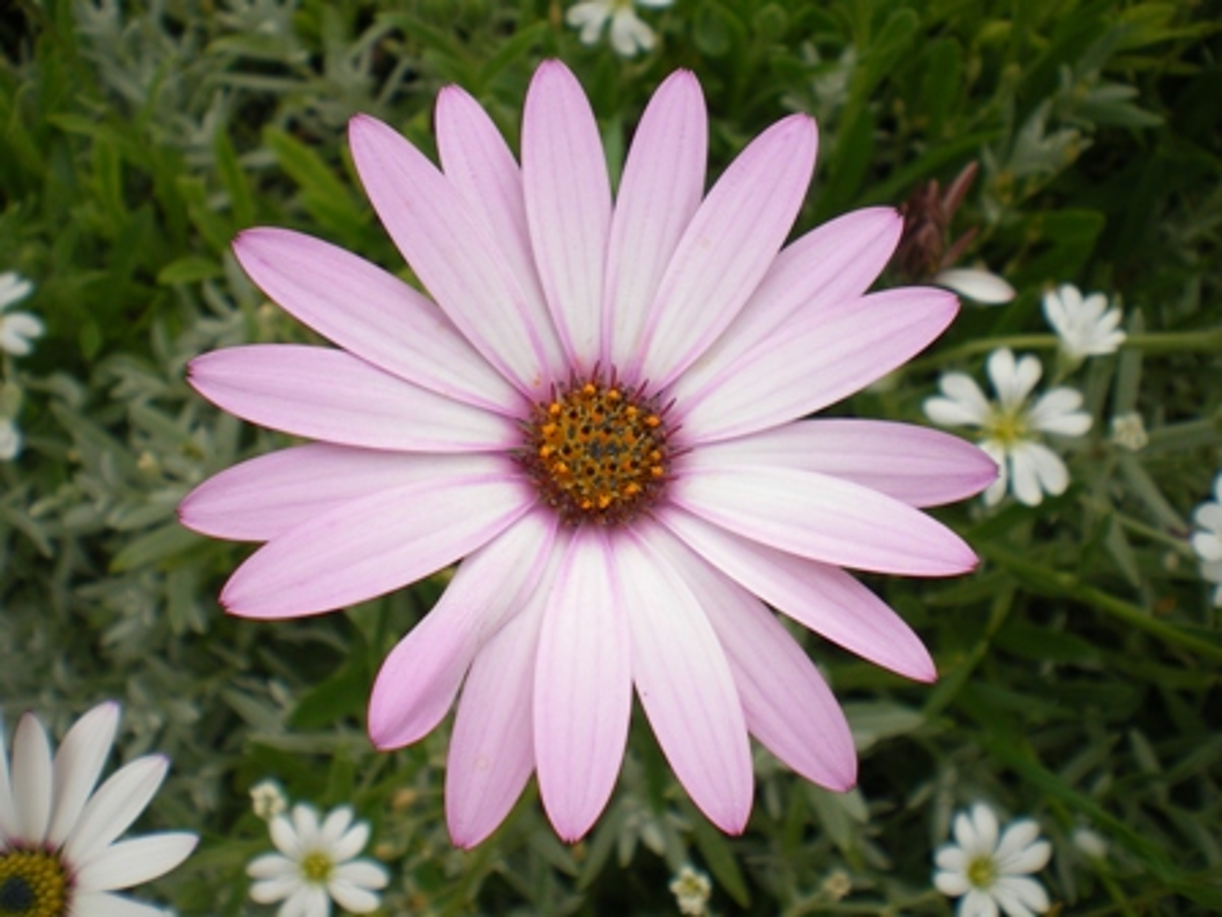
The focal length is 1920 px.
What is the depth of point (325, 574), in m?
0.14
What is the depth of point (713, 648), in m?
0.15
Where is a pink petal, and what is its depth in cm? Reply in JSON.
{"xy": [342, 399], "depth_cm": 14.4}
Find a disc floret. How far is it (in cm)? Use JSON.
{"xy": [598, 451], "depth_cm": 16.3}
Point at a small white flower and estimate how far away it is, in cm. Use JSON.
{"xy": [1013, 424], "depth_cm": 18.6}
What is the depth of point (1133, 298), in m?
0.23
